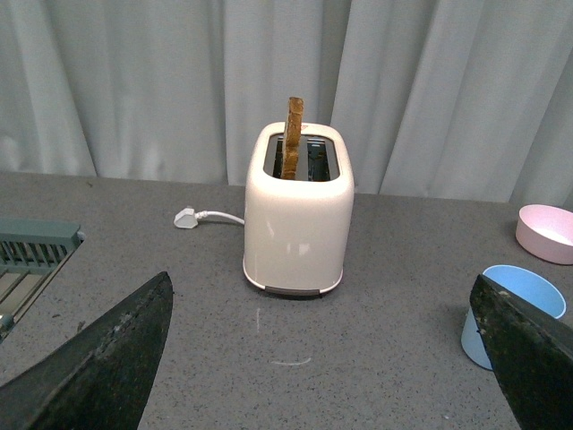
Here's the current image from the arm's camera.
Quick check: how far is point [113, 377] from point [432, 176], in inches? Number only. 27.8
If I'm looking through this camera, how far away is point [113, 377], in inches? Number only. 2.8
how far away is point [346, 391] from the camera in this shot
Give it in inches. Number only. 14.5
